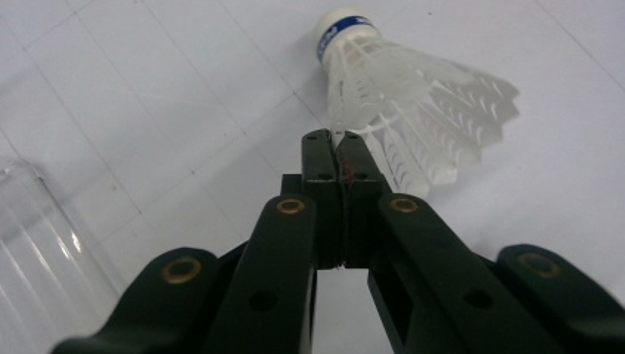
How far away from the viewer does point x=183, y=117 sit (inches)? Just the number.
5.9
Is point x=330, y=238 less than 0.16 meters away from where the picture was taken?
yep
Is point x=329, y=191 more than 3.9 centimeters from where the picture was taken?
yep
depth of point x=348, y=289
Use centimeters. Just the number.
14.0
